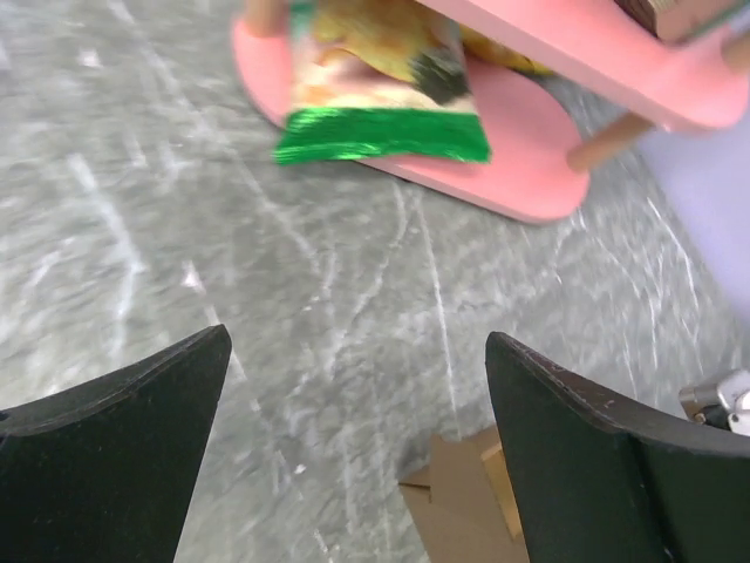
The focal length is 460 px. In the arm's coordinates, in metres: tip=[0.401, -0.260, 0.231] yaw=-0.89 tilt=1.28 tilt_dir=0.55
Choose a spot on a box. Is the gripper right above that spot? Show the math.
Box: at (463, 504)
Going straight down, the gripper lands at: (250, 406)
Gap right in the picture ≈ 0.122 m
Gap up in the picture ≈ -0.062 m
Picture right, in the arm's axes = (cos(yaw), sin(yaw)) = (cos(-0.89), sin(-0.89)) = (0.629, -0.777)
Picture up, in the arm's axes = (-sin(yaw), cos(yaw)) = (0.777, 0.629)
Move = gap right × picture right + gap up × picture up = 0.122 × (0.629, -0.777) + (-0.062) × (0.777, 0.629) = (0.029, -0.134) m
New position = tip + move = (0.401, -0.260) + (0.029, -0.134) = (0.430, -0.394) m
Length of the move = √(0.029² + (-0.134)²) = 0.137 m
Lined up (within 0.02 m)? 0.137 ≥ 0.02, so no
